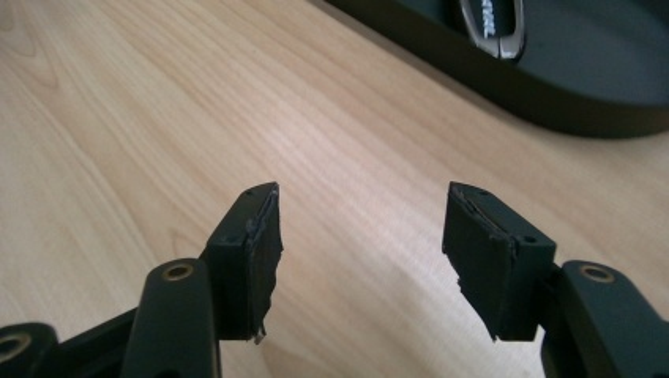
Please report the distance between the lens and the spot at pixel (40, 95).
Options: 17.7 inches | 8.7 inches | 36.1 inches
8.7 inches
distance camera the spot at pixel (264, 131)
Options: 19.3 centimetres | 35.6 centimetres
19.3 centimetres
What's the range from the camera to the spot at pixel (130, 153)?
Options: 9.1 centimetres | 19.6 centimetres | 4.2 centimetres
19.6 centimetres
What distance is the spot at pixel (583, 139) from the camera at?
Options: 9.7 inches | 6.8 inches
6.8 inches
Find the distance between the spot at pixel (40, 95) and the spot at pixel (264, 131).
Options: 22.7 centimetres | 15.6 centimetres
15.6 centimetres
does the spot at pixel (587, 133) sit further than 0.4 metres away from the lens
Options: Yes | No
No
